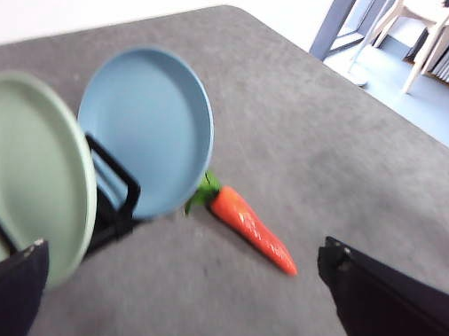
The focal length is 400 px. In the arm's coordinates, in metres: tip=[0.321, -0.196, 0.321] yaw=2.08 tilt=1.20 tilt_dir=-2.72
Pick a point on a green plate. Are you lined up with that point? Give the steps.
Green plate: pixel (27, 161)
Spot straight below the gripper: below the image
Error right in the image ≈ -0.124 m
Error up in the image ≈ 0.233 m
Image right, in the arm's axes = (cos(yaw), sin(yaw)) = (cos(2.08), sin(2.08)) = (-0.487, 0.873)
Image up, in the arm's axes = (-sin(yaw), cos(yaw)) = (-0.873, -0.487)
Move = error right × image right + error up × image up = -0.124 × (-0.487, 0.873) + 0.233 × (-0.873, -0.487) = (-0.143, -0.222) m
New position = tip + move = (0.321, -0.196) + (-0.143, -0.222) = (0.178, -0.418) m
Distance to move = √((-0.143)² + (-0.222)²) = 0.264 m
Lined up (within 0.02 m)? 0.264 ≥ 0.02, so no
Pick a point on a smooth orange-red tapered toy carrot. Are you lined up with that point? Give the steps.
Smooth orange-red tapered toy carrot: pixel (222, 200)
Spot straight below the gripper: below the image
Error right in the image ≈ 0.106 m
Error up in the image ≈ 0.286 m
Image right, in the arm's axes = (cos(yaw), sin(yaw)) = (cos(2.08), sin(2.08)) = (-0.487, 0.873)
Image up, in the arm's axes = (-sin(yaw), cos(yaw)) = (-0.873, -0.487)
Move = error right × image right + error up × image up = 0.106 × (-0.487, 0.873) + 0.286 × (-0.873, -0.487) = (-0.301, -0.047) m
New position = tip + move = (0.321, -0.196) + (-0.301, -0.047) = (0.020, -0.243) m
Distance to move = √((-0.301)² + (-0.047)²) = 0.305 m
Lined up (within 0.02 m)? 0.305 ≥ 0.02, so no
